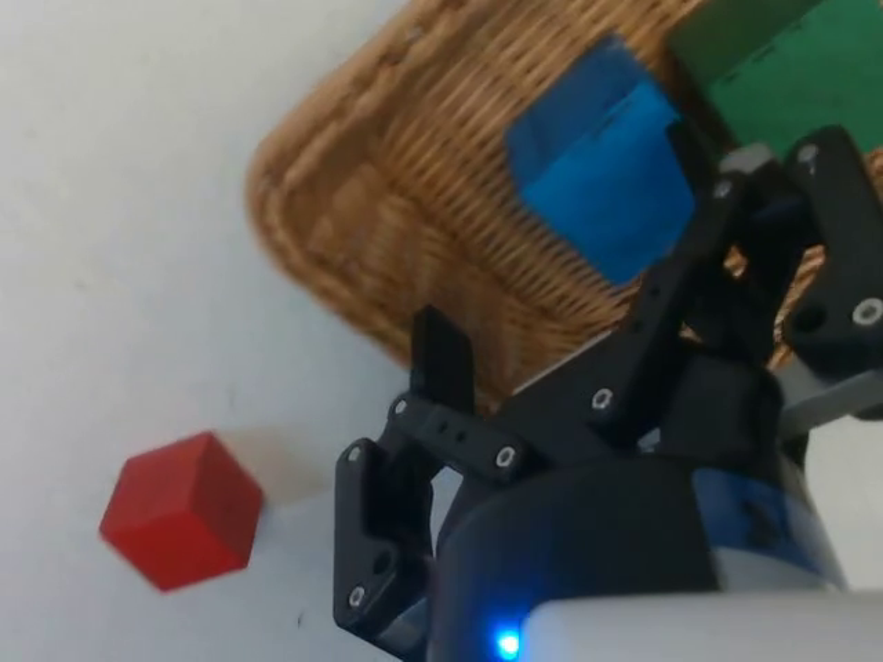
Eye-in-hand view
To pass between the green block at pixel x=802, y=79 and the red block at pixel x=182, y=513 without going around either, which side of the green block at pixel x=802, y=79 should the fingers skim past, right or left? left
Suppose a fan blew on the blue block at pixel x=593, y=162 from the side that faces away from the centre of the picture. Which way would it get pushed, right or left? left
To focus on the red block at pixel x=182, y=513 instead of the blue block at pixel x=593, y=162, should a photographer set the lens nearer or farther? farther
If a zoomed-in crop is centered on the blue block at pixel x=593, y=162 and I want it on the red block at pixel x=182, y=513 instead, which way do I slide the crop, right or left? left
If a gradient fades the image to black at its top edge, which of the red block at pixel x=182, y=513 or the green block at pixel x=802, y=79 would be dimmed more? the green block
